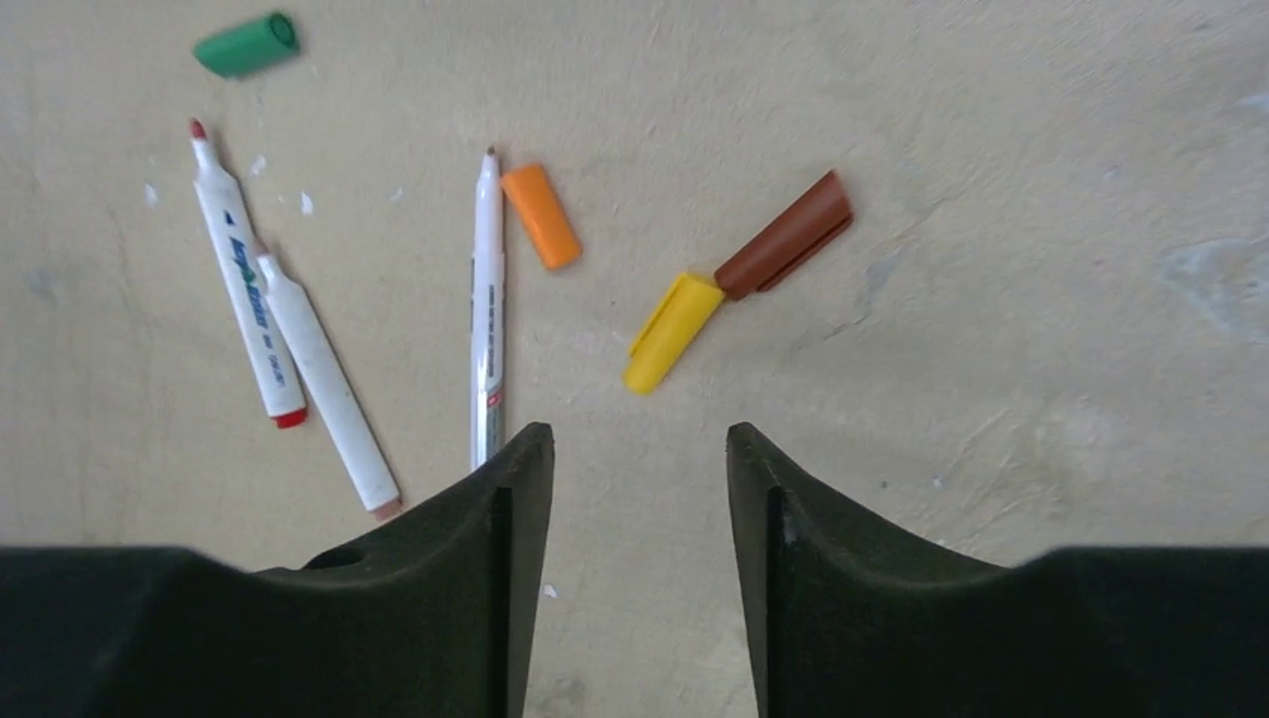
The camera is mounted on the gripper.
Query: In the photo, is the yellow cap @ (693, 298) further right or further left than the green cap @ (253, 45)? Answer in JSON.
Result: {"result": "right"}
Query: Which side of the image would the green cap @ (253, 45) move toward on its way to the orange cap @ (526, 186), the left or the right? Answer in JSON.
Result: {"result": "right"}
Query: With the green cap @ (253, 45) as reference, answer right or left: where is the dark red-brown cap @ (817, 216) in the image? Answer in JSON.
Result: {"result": "right"}
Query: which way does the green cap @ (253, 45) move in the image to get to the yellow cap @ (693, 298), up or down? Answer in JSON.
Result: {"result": "down"}
